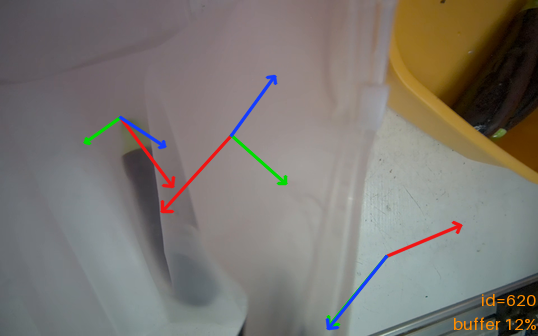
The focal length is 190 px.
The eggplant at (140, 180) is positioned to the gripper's left.
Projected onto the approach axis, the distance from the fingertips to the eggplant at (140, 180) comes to 8.4 cm.
